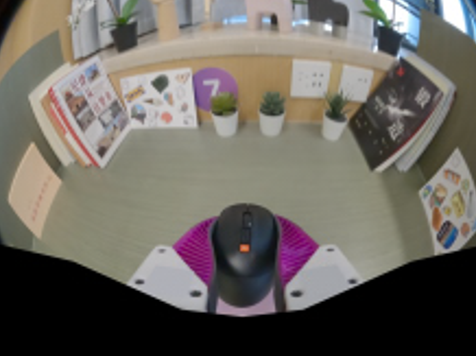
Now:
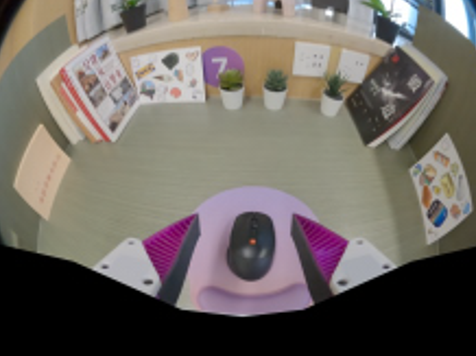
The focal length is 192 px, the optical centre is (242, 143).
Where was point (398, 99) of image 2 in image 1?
[406, 116]
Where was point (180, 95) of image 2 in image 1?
[171, 119]
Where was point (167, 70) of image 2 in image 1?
[156, 94]
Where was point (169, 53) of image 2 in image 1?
[158, 75]
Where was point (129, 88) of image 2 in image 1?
[120, 111]
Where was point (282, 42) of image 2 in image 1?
[279, 61]
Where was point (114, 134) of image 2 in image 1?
[103, 160]
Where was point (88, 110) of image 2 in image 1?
[75, 133]
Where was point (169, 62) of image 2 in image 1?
[158, 84]
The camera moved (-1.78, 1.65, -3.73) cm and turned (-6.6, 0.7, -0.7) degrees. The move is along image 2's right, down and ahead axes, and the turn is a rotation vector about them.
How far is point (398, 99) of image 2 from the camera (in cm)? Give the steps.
Same point in image 1: (406, 116)
Lens distortion: too large to triangulate
Depth ~ 31.3 cm
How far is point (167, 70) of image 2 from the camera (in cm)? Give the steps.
Same point in image 1: (156, 94)
Lens distortion: too large to triangulate
Depth ~ 44.9 cm
